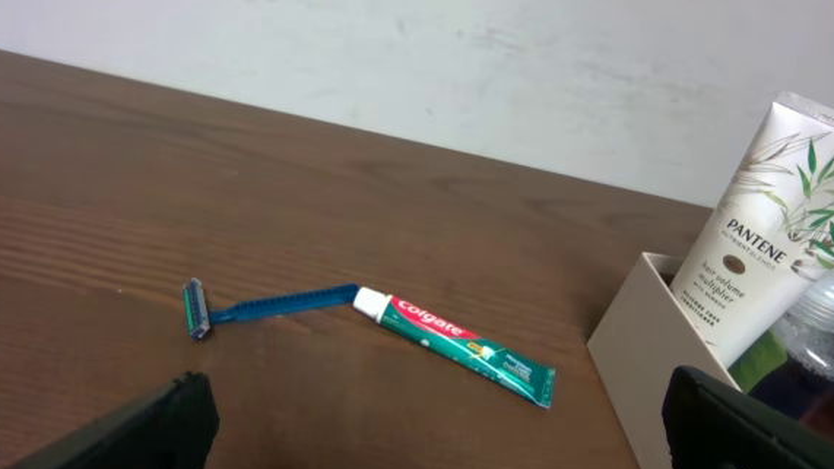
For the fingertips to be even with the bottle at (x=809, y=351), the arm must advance 13 cm.
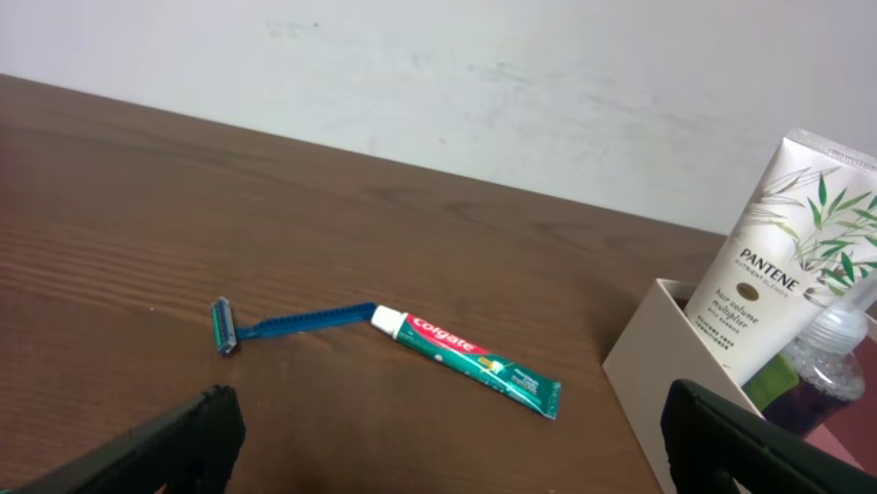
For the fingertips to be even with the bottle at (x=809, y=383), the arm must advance 12 cm.
